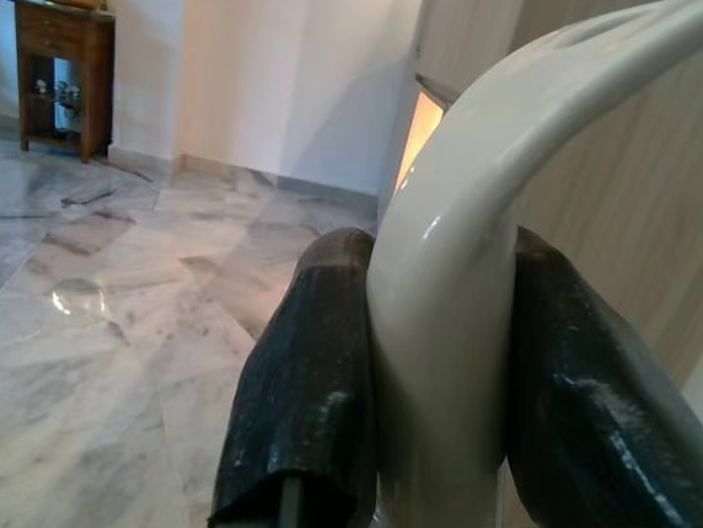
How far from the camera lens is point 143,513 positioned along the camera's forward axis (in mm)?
971

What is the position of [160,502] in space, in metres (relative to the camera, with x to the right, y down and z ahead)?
(-0.379, 0.473, 1.001)

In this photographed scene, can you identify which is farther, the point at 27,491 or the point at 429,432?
the point at 27,491

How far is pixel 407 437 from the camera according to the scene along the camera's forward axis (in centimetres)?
6.8

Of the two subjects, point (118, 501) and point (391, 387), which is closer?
point (391, 387)

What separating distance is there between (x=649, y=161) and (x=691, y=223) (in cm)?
12.7

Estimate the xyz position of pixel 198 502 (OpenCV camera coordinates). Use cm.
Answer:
(-31.0, 48.4, 102.3)

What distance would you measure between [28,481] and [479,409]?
1.193 m

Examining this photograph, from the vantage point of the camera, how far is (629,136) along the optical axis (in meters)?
0.735

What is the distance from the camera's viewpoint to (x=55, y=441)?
1093 millimetres

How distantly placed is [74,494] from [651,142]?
120.0 centimetres

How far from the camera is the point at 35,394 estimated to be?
1.197m

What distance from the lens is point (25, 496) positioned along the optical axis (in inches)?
37.51

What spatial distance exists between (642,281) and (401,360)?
892 mm

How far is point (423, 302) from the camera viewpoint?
0.201ft

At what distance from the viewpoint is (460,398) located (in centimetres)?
6.7

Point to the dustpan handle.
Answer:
[478, 257]
